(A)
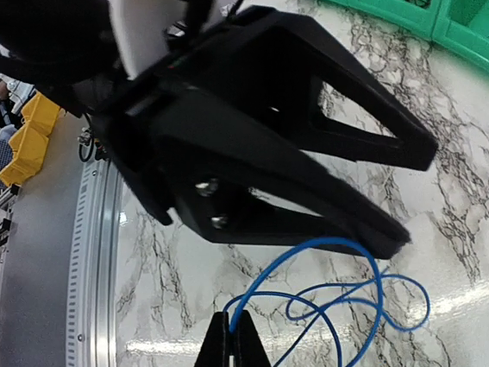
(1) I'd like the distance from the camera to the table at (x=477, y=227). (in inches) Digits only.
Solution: 7.4
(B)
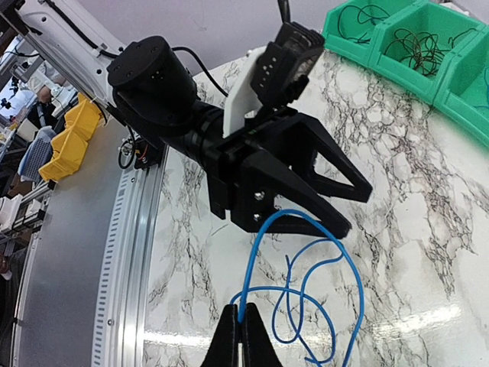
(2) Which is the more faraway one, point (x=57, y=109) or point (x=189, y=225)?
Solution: point (x=57, y=109)
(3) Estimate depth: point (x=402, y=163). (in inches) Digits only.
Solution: 11.1
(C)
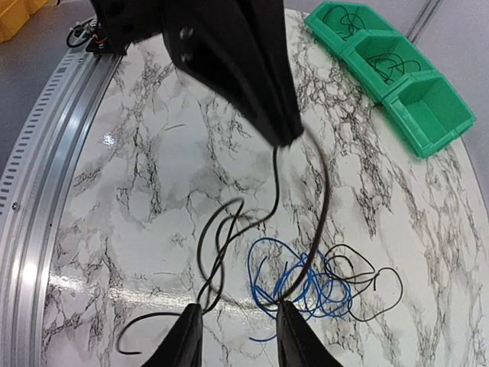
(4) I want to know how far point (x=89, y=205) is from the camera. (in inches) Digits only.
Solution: 10.7
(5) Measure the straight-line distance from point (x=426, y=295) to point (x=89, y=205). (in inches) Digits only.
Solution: 17.6
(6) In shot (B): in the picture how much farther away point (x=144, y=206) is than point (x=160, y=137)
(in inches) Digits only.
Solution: 7.6
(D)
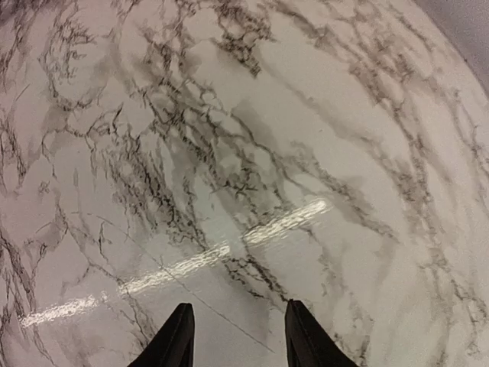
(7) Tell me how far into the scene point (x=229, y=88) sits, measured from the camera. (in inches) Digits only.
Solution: 9.3
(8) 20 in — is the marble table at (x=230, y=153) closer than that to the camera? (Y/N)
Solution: Y
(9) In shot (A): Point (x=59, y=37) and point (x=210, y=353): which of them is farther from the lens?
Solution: point (x=59, y=37)
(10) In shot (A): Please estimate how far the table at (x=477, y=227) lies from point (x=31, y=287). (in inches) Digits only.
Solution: 27.0
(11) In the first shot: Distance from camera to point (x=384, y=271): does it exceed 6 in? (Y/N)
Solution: Y
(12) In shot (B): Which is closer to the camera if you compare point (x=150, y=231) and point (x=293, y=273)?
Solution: point (x=293, y=273)
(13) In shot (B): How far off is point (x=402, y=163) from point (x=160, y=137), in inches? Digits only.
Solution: 11.1
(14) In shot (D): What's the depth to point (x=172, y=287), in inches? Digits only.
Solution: 7.5
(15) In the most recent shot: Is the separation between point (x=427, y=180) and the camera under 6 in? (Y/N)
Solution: N
